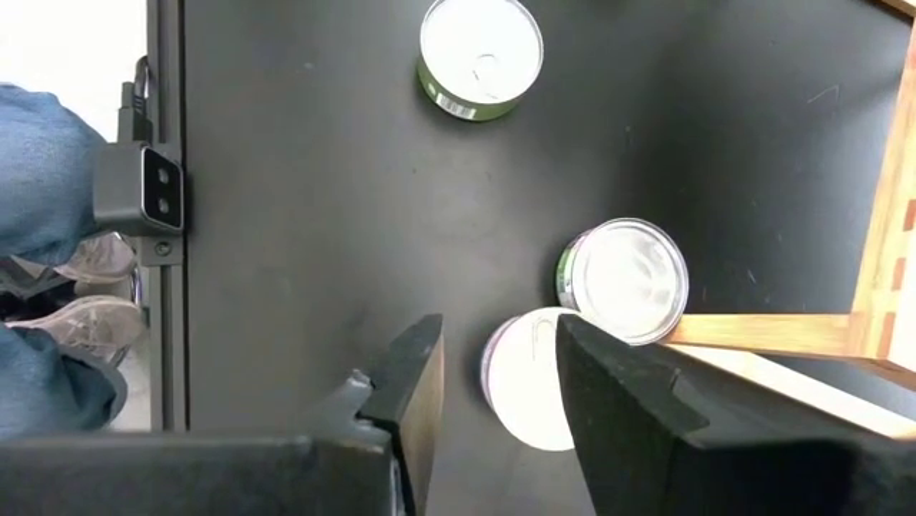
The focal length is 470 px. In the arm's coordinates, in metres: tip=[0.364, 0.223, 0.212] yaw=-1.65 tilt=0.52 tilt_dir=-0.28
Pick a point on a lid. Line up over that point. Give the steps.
Lid: pixel (523, 379)
Where the gripper would land: (435, 329)
Error right in the image ≈ 0.049 m
Error up in the image ≈ -0.029 m
Image right, in the arm's axes = (cos(yaw), sin(yaw)) = (cos(-1.65), sin(-1.65)) = (-0.079, -0.997)
Image up, in the arm's axes = (-sin(yaw), cos(yaw)) = (0.997, -0.079)
Move = error right * image right + error up * image up = 0.049 * (-0.079, -0.997) + (-0.029) * (0.997, -0.079) = (-0.033, -0.047) m
New position = tip + move = (0.364, 0.223) + (-0.033, -0.047) = (0.331, 0.176) m
Distance to move = sqrt((-0.033)^2 + (-0.047)^2) = 0.057 m
Lined up already (within 0.02 m)? 0.057 >= 0.02, so no
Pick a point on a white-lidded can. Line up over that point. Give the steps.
White-lidded can: pixel (621, 267)
Where the gripper would land: (435, 329)
Error right in the image ≈ 0.122 m
Error up in the image ≈ 0.041 m
Image right, in the arm's axes = (cos(yaw), sin(yaw)) = (cos(-1.65), sin(-1.65)) = (-0.079, -0.997)
Image up, in the arm's axes = (-sin(yaw), cos(yaw)) = (0.997, -0.079)
Move = error right * image right + error up * image up = 0.122 * (-0.079, -0.997) + 0.041 * (0.997, -0.079) = (0.031, -0.125) m
New position = tip + move = (0.364, 0.223) + (0.031, -0.125) = (0.395, 0.098) m
Distance to move = sqrt(0.031^2 + (-0.125)^2) = 0.129 m
Lined up already (within 0.02 m)? 0.129 >= 0.02, so no
